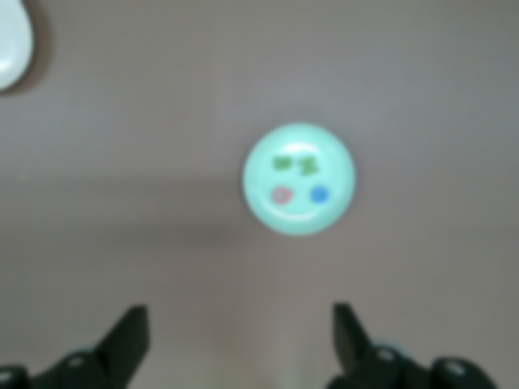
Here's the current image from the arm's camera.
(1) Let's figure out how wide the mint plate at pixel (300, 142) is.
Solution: 19.8 centimetres
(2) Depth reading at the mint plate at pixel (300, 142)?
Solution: 57.0 centimetres
